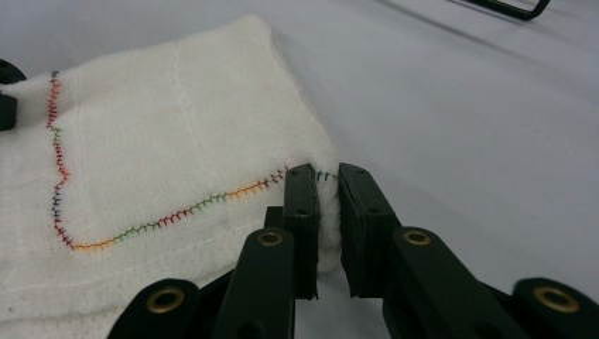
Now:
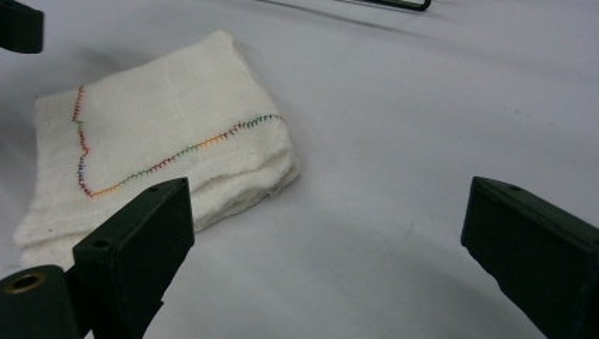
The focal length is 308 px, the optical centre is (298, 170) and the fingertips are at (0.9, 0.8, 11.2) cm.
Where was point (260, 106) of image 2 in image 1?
[315, 147]
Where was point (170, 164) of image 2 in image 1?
[187, 219]
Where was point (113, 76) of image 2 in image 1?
[101, 62]
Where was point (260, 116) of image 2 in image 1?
[316, 163]
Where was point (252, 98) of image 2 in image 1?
[303, 132]
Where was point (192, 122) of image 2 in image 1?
[217, 156]
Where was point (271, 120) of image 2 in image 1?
[333, 173]
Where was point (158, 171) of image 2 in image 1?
[170, 228]
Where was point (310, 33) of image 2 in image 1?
[372, 31]
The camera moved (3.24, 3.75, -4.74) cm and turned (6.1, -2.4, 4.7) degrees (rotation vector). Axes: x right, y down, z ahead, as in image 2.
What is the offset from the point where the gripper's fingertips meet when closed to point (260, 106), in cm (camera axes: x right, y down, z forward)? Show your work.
Match in image 1: (315, 147)
Lens distortion: small
Corrected for the turn = (315, 147) rotated by (-6.1, 2.4, -4.7) degrees = (327, 178)
Disparity in y = 178 - 106 = 72 px
Pixels from centre = 178 - 170 = 8 px
Depth = (focal length * move down - pixels from centre * move ahead) / disparity = (308 * 3.75 - 8 * (-4.74)) / 72 = (1155 - (-37.92)) / 72 = 1192.92 / 72 = 16.6 cm
Right of the camera = (x - centre x) * depth / focal length = (260 - 298) * 16.6 / 308 = -2.0 cm
Down from the camera = (y - centre y) * depth / focal length = (106 - 170) * 16.6 / 308 = -3.4 cm
Offset = (right, down, depth) - fingertips = (-2.0, -3.4, 16.6) - (0.9, 0.8, 11.2) = (-2.9, -4.2, 5.4) cm
Between the fingers? no
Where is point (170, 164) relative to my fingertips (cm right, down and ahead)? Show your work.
Match in image 1: (187, 219)
Lens distortion: small
Corrected for the turn = (187, 219) rotated by (-6.1, 2.4, -4.7) degrees = (205, 261)
Disparity in y = 261 - 164 = 97 px
Pixels from centre = 261 - 170 = 91 px
Depth = (focal length * move down - pixels from centre * move ahead) / disparity = (308 * 3.75 - 91 * (-4.74)) / 97 = (1155 - (-431.34)) / 97 = 1586.34 / 97 = 16.4 cm
Right of the camera = (x - centre x) * depth / focal length = (170 - 298) * 16.4 / 308 = -6.8 cm
Down from the camera = (y - centre y) * depth / focal length = (164 - 170) * 16.4 / 308 = -0.3 cm
Offset = (right, down, depth) - fingertips = (-6.8, -0.3, 16.4) - (0.9, 0.8, 11.2) = (-7.7, -1.1, 5.2) cm
Between the fingers? no
